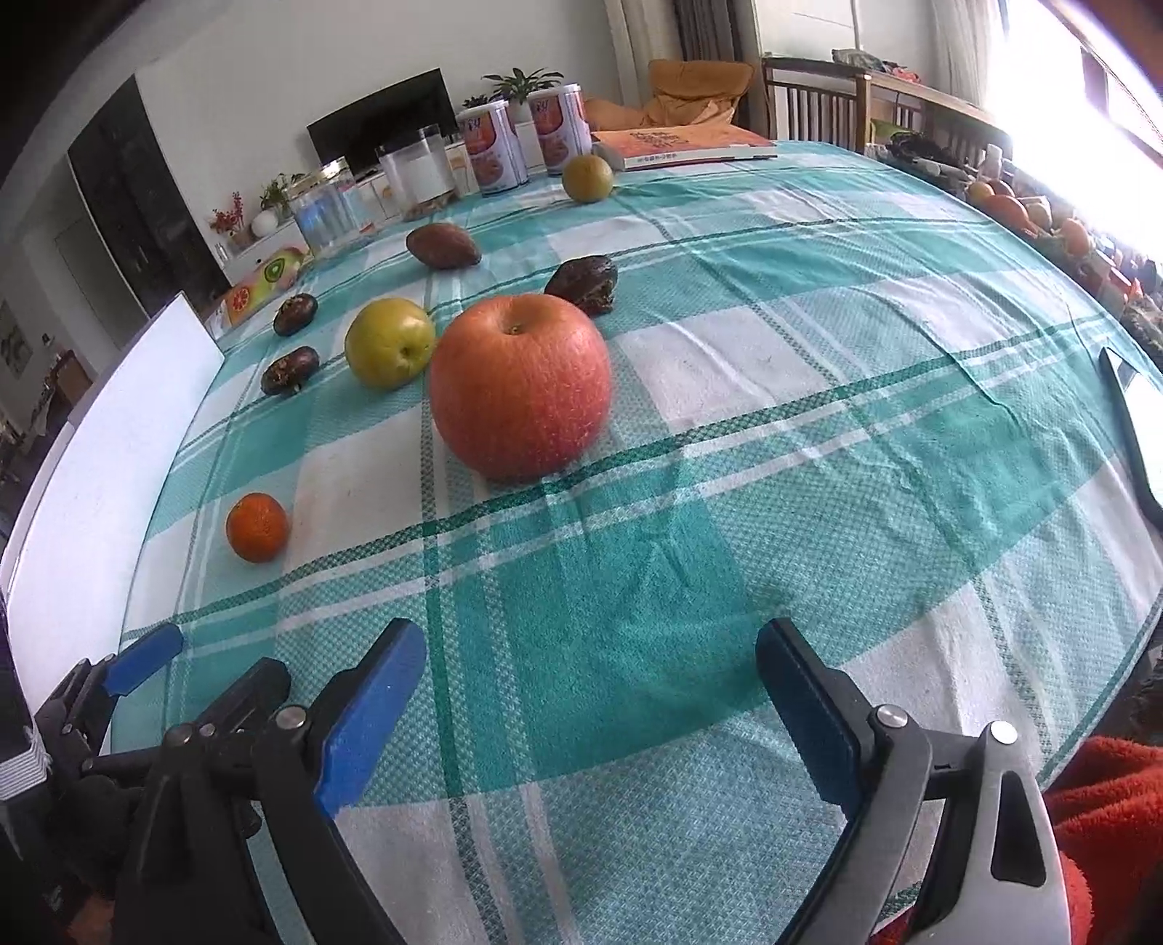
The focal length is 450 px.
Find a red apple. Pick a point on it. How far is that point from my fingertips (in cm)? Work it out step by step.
Where the fingertips would meet: pixel (592, 623), depth ≈ 12.9 cm
Red apple: pixel (520, 386), depth ≈ 13.2 cm
Forward = object depth - fingertip depth = 13.2 - 12.9 = 0.3 cm
Right of the fingertips ≈ -2.2 cm
Down from the fingertips ≈ -7.1 cm
Distance = √(forward² + right² + down²) = √(0.3² + (-2.2)² + (-7.1)²) = 7.4 cm
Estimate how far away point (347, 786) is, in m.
0.062
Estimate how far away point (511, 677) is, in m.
0.123
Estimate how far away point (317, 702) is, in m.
0.072
